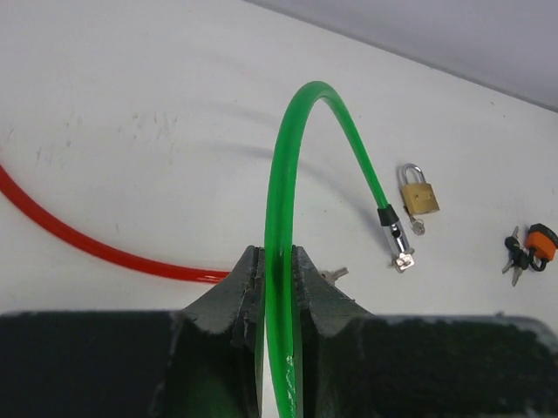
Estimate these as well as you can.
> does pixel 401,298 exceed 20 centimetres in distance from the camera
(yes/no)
yes
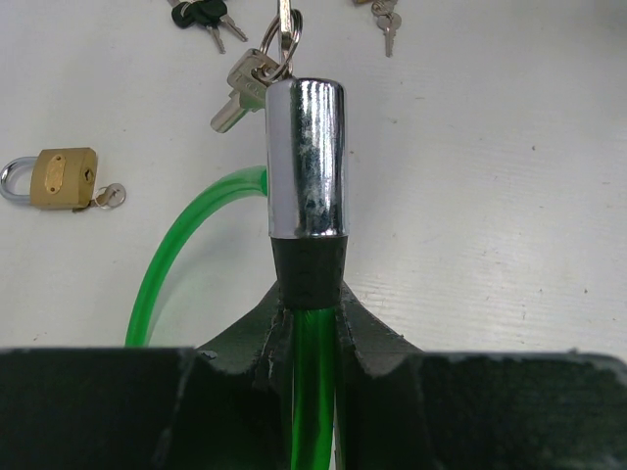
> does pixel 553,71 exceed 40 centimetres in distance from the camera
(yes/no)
no
